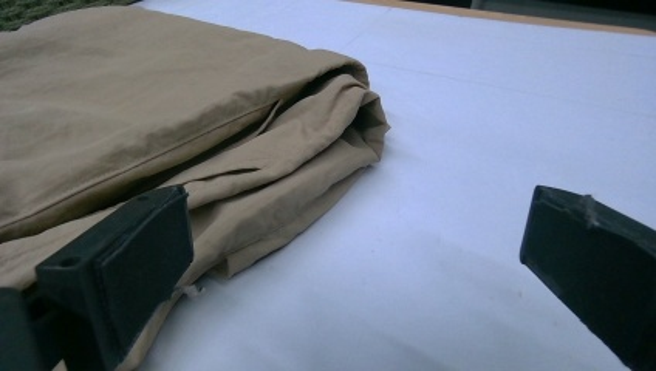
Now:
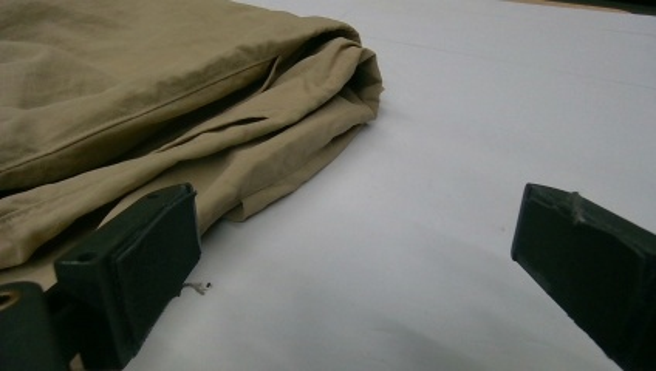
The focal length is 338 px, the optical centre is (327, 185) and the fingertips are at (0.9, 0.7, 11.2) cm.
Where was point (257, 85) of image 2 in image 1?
[254, 127]
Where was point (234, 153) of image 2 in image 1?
[220, 207]
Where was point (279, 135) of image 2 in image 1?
[271, 186]
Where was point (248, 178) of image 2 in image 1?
[232, 236]
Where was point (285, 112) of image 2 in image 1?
[279, 162]
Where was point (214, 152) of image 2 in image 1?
[197, 206]
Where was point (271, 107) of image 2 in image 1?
[265, 155]
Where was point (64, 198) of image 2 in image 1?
[27, 255]
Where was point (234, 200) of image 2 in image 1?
[217, 258]
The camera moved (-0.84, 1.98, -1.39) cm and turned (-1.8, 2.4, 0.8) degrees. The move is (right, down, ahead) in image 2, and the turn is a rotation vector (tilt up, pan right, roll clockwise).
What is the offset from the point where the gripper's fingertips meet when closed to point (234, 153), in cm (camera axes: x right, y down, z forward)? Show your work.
Same point in image 1: (220, 207)
Lens distortion: small
Without the rotation = (220, 207) rotated by (1.8, -2.4, -0.8) degrees = (205, 198)
Shift in y = 198 − 153 = 45 px
Pixels from centre = 198 − 185 = 13 px
Depth = (focal length × move down − pixels from centre × move ahead) ÷ shift = (338 × 1.98 − 13 × (-1.39)) ÷ 45 = (669.24 − (-18.07)) ÷ 45 = 687.31 ÷ 45 = 15.3 cm
Right of the camera = (x − centre x) × depth ÷ focal length = (234 − 327) × 15.3 ÷ 338 = -4.2 cm
Down from the camera = (y − centre y) × depth ÷ focal length = (153 − 185) × 15.3 ÷ 338 = -1.4 cm
From the fingertips = (right, down, depth) − fingertips = (-4.2, -1.4, 15.3) − (0.9, 0.7, 11.2) = (-5.1, -2.1, 4.1) cm
Between the fingers? no
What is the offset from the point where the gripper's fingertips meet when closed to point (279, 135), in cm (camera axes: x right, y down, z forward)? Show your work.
Same point in image 1: (271, 186)
Lens distortion: small
Without the rotation = (271, 186) rotated by (1.8, -2.4, -0.8) degrees = (256, 176)
Shift in y = 176 − 135 = 41 px
Pixels from centre = 176 − 185 = -9 px
Depth = (focal length × move down − pixels from centre × move ahead) ÷ shift = (338 × 1.98 − (-9) × (-1.39)) ÷ 41 = (669.24 − 12.51) ÷ 41 = 656.73 ÷ 41 = 16.0 cm
Right of the camera = (x − centre x) × depth ÷ focal length = (279 − 327) × 16.0 ÷ 338 = -2.3 cm
Down from the camera = (y − centre y) × depth ÷ focal length = (135 − 185) × 16.0 ÷ 338 = -2.4 cm
From the fingertips = (right, down, depth) − fingertips = (-2.3, -2.4, 16.0) − (0.9, 0.7, 11.2) = (-3.2, -3.1, 4.8) cm
Between the fingers? no
